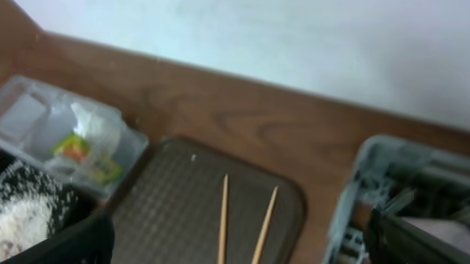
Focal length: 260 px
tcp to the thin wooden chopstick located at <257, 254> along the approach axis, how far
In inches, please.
7.3 inches

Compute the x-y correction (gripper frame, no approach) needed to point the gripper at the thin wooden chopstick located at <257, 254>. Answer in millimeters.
Right 30 millimeters and down 223 millimeters

